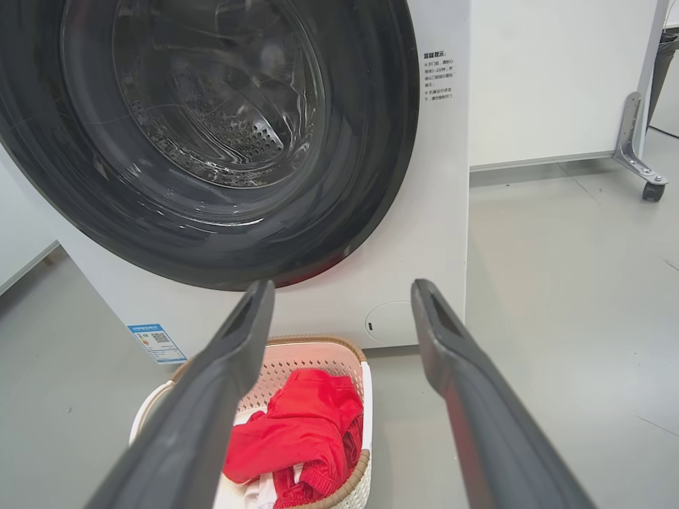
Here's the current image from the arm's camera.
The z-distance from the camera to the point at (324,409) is 17.9 inches.
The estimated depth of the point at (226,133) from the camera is 19.3 inches.
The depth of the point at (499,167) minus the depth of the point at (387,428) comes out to 22.3 inches.
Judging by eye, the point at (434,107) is 16.2 inches from the camera.
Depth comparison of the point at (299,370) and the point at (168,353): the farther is the point at (168,353).
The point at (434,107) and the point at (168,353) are 23.8 inches apart.
